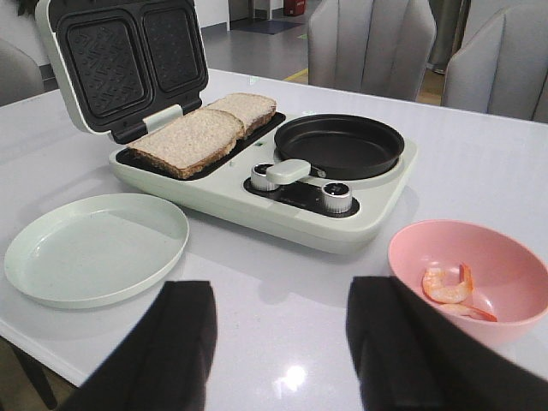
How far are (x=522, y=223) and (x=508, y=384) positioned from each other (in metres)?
0.527

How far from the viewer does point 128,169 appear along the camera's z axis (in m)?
0.520

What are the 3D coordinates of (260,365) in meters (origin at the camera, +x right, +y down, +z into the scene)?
(-0.009, 0.139, 0.348)

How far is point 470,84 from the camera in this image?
118.3cm

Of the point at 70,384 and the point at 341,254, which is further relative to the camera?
the point at 341,254

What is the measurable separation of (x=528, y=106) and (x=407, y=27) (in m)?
0.620

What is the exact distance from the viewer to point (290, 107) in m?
0.865

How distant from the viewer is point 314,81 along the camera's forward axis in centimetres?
177.6

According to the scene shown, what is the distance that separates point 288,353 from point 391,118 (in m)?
0.573

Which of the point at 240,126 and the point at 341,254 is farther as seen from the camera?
the point at 240,126

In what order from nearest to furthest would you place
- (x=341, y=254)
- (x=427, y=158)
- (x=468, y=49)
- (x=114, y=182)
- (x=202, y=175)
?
(x=341, y=254) → (x=202, y=175) → (x=114, y=182) → (x=427, y=158) → (x=468, y=49)

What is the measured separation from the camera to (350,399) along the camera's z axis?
323 mm

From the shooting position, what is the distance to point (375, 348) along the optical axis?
0.277 ft

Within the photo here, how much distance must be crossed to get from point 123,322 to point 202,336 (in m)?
0.328

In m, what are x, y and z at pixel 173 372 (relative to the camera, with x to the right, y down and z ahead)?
(-0.018, 0.032, 0.078)

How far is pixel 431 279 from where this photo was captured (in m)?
0.405

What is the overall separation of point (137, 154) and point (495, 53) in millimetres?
1067

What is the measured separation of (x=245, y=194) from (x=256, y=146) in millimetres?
126

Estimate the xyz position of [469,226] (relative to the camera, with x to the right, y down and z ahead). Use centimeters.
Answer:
(19.2, 3.0, 41.1)

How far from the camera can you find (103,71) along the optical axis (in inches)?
21.26

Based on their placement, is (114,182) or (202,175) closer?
(202,175)

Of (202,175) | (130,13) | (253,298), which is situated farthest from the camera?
(130,13)

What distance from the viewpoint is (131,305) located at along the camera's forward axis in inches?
15.80
